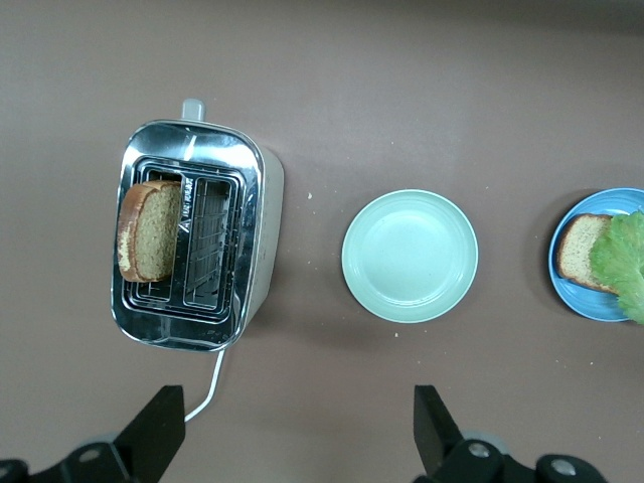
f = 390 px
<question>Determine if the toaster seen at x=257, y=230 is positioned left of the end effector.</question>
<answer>yes</answer>
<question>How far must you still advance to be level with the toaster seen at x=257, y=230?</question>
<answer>roughly 10.1 inches</answer>
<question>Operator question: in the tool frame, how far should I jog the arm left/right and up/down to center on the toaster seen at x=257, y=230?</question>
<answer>left by 2.5 inches; up by 2.2 inches</answer>
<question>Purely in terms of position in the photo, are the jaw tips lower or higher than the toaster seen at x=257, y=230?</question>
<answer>lower</answer>
